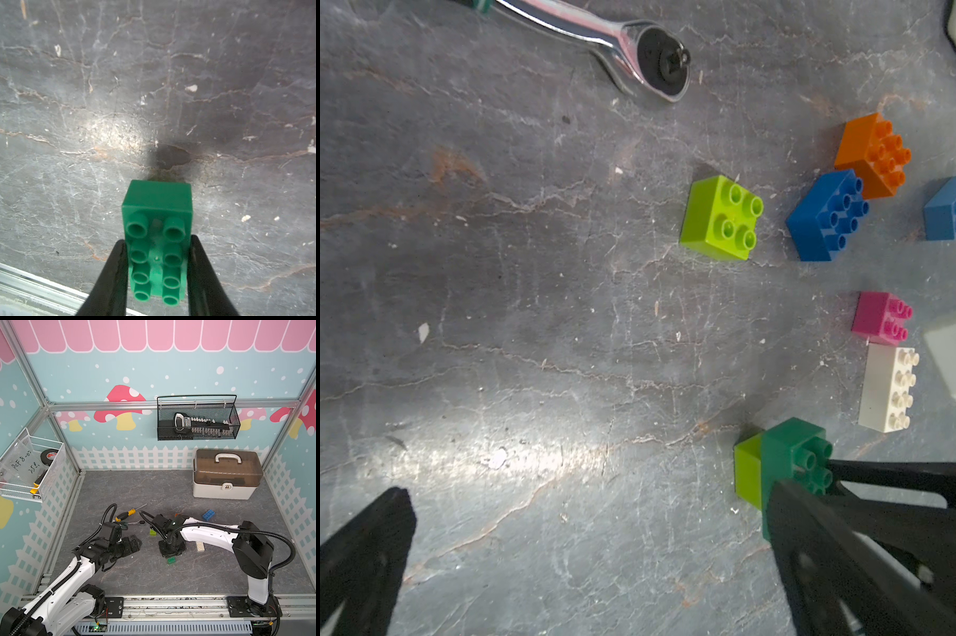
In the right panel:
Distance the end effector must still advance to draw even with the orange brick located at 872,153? approx. 18.5 cm
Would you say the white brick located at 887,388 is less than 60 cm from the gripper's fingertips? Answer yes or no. yes
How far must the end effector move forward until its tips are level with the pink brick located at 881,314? approx. 16.9 cm
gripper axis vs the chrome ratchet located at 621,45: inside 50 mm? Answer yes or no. no
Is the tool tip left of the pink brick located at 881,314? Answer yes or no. yes
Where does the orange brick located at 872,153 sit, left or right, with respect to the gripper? right
